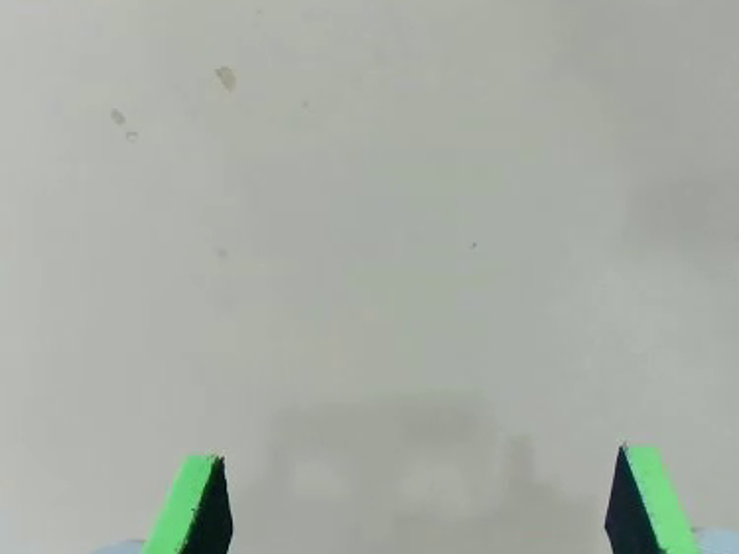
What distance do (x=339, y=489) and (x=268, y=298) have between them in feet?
0.279

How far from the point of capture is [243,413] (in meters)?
0.294

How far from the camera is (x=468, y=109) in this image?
292mm

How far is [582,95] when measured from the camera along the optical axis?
0.283 m

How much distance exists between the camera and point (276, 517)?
0.285 m

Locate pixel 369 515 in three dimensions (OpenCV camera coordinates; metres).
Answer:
(0.001, 0.096, 0.278)

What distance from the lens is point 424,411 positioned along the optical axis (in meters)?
0.280

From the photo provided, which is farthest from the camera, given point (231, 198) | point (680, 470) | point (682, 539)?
point (231, 198)

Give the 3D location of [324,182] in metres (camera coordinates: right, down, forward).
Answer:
(-0.019, -0.040, 0.300)

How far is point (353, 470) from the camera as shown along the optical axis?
28.2cm

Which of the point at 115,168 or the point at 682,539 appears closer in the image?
the point at 682,539

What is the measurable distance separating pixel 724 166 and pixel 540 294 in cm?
9.5

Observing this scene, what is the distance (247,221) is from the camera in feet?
0.999

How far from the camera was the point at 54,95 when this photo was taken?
0.335 metres

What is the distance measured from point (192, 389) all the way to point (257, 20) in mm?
172

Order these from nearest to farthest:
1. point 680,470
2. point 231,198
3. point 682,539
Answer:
point 682,539
point 680,470
point 231,198

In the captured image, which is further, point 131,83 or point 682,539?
point 131,83

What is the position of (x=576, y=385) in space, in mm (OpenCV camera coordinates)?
(81, 43, 270)

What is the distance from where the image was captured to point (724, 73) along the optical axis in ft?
0.892

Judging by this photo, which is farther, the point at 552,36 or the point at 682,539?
the point at 552,36

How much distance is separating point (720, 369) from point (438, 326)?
0.380ft

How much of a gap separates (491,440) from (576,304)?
6.2 centimetres

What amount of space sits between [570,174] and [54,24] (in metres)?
0.276
